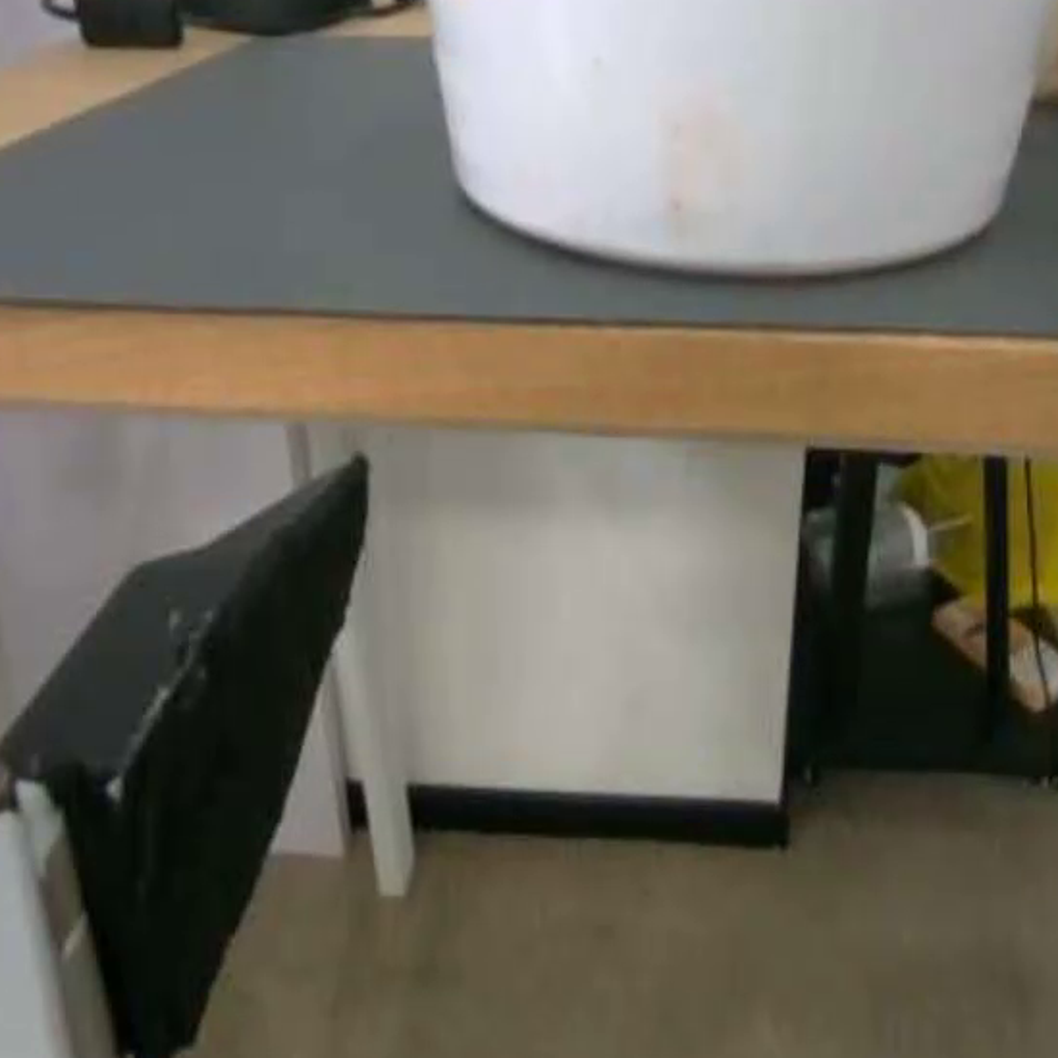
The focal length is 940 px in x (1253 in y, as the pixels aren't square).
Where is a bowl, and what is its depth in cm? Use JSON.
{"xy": [748, 35], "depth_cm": 24.4}
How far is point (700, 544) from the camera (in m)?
1.074
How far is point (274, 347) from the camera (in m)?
0.271
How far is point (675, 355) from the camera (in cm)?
26.7
